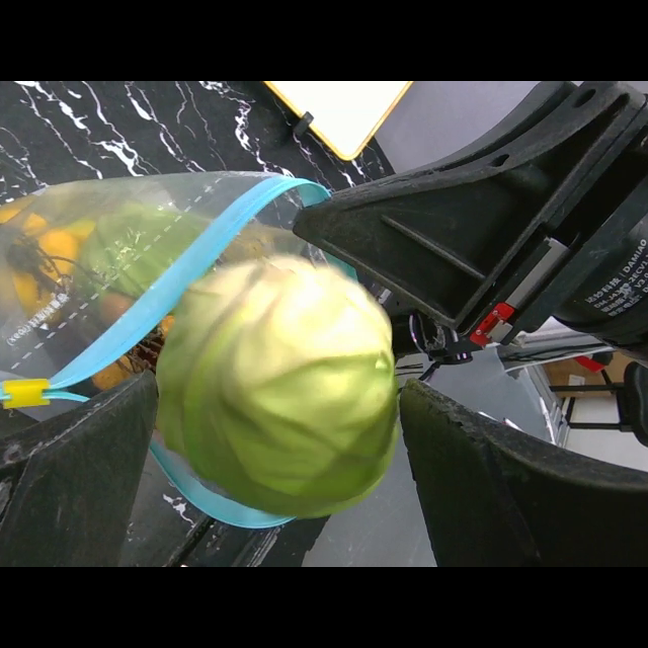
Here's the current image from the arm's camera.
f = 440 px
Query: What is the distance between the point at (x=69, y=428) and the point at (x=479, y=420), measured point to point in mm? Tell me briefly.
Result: Around 91mm.
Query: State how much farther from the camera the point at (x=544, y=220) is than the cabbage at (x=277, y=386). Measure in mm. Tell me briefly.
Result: Looks like 41mm.
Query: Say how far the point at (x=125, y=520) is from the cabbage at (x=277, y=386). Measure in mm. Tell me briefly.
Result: Roughly 57mm in a straight line.
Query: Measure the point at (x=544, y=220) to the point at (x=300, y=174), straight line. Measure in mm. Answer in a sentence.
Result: It's about 454mm.
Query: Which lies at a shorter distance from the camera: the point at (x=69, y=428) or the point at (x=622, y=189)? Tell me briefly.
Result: The point at (x=69, y=428), by the look of it.
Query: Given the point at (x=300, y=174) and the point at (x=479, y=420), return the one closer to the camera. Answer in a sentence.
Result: The point at (x=479, y=420) is nearer.
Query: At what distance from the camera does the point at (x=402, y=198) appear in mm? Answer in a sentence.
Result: The camera is 178mm from the point at (x=402, y=198).
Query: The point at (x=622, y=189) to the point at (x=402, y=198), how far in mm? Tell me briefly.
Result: About 74mm, straight-line.
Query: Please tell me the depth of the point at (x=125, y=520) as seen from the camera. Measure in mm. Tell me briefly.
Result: 117mm or so.
